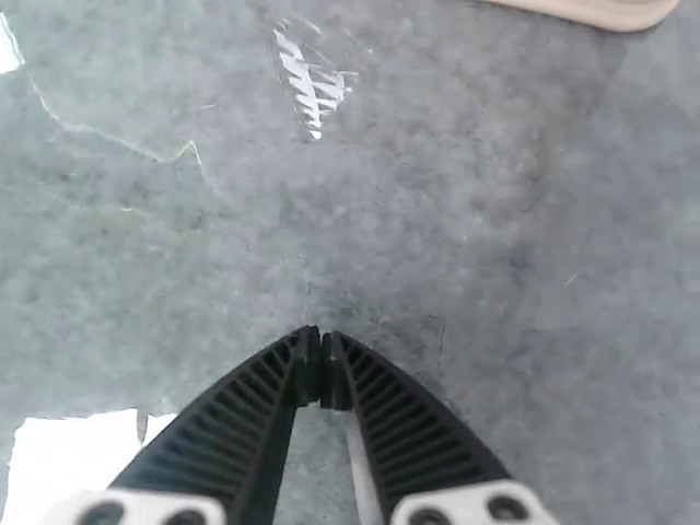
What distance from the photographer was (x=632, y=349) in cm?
14.0

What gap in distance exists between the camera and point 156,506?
2.78 inches

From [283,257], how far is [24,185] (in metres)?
0.079

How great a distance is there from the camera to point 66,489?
13.5 cm

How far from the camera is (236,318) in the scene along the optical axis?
14.1cm

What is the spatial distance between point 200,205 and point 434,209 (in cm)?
6.9

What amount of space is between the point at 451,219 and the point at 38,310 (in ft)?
0.395

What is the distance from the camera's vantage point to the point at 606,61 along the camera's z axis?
15.0cm

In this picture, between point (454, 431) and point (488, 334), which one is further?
point (488, 334)

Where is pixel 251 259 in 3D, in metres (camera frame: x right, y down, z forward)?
(-0.032, -0.001, 0.143)

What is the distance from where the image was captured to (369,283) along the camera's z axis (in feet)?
0.466

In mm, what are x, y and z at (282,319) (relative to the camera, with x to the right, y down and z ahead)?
(-22, 16, 141)

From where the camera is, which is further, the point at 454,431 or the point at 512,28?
the point at 512,28

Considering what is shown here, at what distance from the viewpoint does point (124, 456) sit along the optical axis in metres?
0.136

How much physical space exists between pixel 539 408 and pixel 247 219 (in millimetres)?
99

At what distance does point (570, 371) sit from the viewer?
0.457ft

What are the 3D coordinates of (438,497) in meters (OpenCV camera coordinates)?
(0.011, 0.035, 0.074)

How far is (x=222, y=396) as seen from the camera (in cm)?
10.3

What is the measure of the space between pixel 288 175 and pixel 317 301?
38 millimetres

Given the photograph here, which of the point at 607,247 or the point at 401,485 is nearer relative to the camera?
the point at 401,485

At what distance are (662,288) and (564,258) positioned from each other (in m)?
0.029
